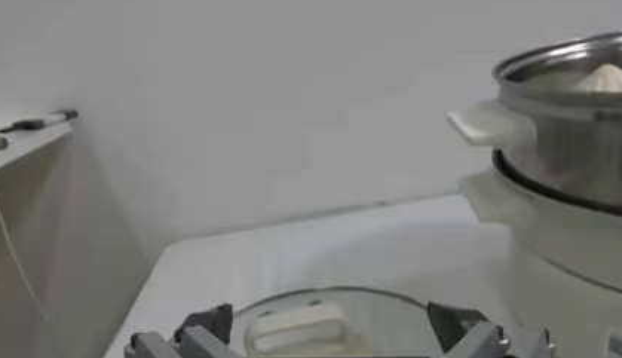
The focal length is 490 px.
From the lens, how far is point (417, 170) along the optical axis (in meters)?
0.729

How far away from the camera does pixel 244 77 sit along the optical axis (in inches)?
27.04

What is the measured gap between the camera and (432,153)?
72.1 centimetres

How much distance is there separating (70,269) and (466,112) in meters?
0.675

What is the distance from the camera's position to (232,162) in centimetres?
72.5

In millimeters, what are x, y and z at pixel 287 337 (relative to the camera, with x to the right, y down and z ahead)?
(-19, 124, 376)

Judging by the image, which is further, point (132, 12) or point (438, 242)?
point (132, 12)

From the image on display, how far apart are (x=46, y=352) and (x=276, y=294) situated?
538mm

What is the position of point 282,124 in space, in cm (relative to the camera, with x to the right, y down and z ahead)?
(-4.1, -7.9, 70.7)

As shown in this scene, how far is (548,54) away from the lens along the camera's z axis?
0.462 metres

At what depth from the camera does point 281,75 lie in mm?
686

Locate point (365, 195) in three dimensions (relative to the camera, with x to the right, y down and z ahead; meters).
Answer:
(0.083, 0.025, 0.741)

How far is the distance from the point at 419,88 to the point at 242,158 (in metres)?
0.273

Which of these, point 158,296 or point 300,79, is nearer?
point 158,296

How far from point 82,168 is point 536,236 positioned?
634mm

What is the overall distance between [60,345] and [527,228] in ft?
2.604

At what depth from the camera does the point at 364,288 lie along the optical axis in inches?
20.70

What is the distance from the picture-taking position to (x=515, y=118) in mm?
340

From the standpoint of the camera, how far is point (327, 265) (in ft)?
1.962

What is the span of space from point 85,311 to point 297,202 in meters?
0.407
